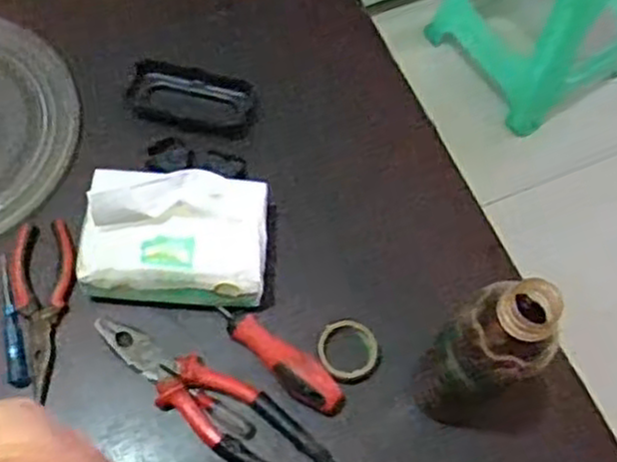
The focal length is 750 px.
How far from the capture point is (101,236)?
0.571m

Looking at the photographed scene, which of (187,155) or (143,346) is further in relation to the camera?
(187,155)

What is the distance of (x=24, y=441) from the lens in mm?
193

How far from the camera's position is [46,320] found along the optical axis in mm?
596

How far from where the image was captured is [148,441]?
1.878ft

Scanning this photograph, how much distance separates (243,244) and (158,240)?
0.064 m

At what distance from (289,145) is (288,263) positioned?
0.373ft

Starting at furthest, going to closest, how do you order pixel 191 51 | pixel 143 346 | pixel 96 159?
pixel 191 51 → pixel 96 159 → pixel 143 346

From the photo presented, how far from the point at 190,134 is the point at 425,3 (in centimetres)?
110.3

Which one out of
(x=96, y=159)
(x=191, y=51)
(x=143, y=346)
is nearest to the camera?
(x=143, y=346)

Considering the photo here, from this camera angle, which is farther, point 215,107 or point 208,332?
point 215,107

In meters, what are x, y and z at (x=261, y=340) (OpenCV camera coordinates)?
(-0.037, 0.086, 0.585)

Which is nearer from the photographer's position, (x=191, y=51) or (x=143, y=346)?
(x=143, y=346)

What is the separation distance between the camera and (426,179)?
0.683 metres

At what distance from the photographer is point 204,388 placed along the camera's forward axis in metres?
0.568

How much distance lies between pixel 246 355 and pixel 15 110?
310mm

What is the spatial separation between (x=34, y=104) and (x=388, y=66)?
1.091 ft

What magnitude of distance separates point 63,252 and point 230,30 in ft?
0.918

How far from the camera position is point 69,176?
65.4 centimetres

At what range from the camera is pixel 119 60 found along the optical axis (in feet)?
2.336

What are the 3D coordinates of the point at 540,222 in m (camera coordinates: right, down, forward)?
(0.528, -0.021, 1.723)

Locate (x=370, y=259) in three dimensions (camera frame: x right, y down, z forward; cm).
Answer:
(5.5, 2.5, 66.5)

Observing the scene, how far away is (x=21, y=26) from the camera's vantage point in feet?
2.390
